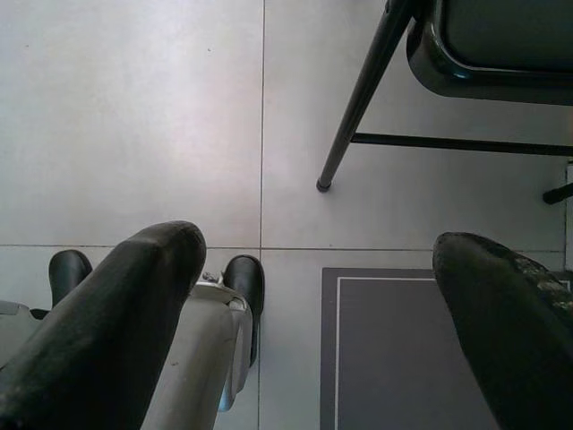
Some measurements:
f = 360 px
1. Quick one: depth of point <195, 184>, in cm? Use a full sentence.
The estimated depth of point <195, 184> from the camera is 62.3cm.
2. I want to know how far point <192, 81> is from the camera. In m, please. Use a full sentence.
The distance between the lens and point <192, 81> is 0.626m.
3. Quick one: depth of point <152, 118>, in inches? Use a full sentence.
From where the picture was taken, point <152, 118> is about 24.6in away.
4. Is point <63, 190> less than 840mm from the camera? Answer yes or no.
yes
